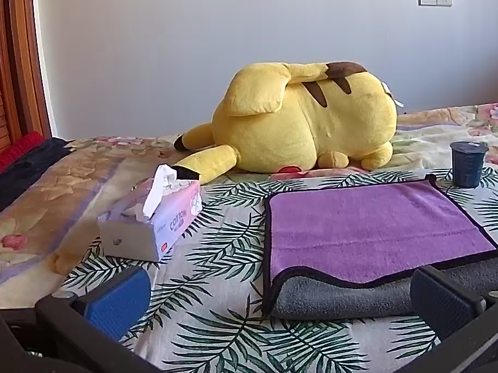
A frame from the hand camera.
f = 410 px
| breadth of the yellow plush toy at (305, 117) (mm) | 212 |
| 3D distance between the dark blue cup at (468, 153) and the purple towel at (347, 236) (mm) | 272 |
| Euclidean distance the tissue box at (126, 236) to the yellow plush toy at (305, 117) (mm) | 451 |
